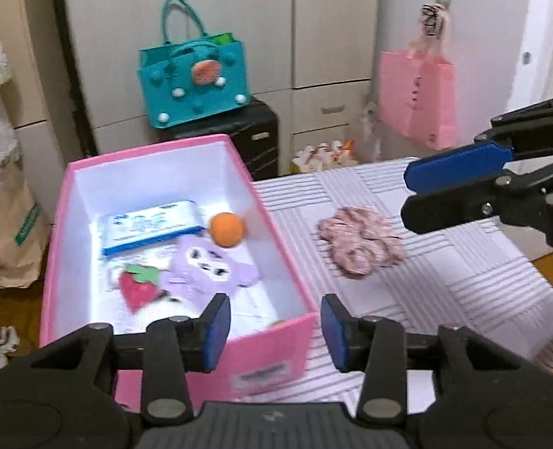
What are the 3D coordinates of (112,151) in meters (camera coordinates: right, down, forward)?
(-0.548, -0.242, 1.130)

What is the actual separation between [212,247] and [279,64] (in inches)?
38.18

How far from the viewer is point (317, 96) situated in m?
1.324

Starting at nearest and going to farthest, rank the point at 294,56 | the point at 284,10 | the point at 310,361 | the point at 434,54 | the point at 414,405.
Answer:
the point at 414,405, the point at 310,361, the point at 434,54, the point at 284,10, the point at 294,56

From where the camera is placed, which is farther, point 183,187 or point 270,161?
point 270,161

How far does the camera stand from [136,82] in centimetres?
102.9

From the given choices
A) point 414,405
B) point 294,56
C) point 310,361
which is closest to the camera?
point 414,405

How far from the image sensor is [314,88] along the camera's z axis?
4.250 ft

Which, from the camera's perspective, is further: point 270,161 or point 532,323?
point 270,161

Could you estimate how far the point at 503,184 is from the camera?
0.126m

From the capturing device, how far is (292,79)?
123.7 centimetres

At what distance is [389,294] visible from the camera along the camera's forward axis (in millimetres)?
406

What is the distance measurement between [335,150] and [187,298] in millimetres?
1188

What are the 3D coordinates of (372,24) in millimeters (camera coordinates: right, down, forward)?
(362, -745, 1203)

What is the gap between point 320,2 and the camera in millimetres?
1085

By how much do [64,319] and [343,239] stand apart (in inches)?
12.50

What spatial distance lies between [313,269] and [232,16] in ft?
3.042

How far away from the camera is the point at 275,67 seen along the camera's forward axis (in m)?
1.185

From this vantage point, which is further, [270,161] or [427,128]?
[270,161]

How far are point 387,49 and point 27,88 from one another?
1.286m

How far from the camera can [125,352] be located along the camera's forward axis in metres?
0.091

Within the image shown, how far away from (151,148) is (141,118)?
0.772 m

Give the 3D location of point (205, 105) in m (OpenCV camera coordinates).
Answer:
(-0.201, -0.337, 0.993)
